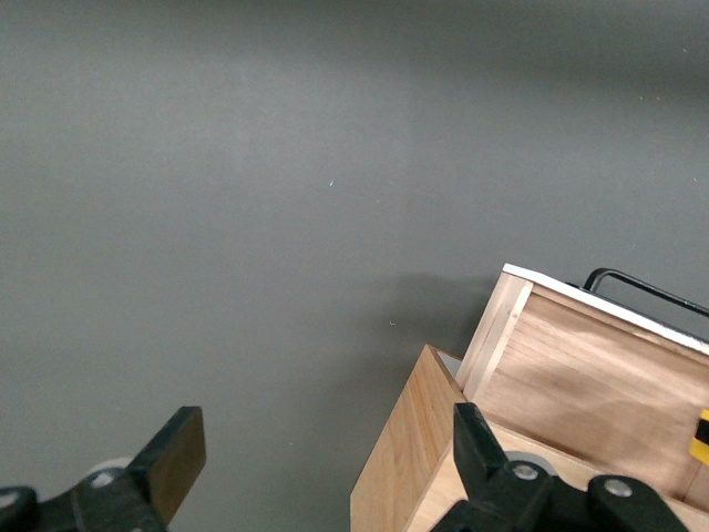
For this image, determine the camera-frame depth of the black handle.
around 16.8 inches
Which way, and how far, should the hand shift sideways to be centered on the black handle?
right 9.9 inches
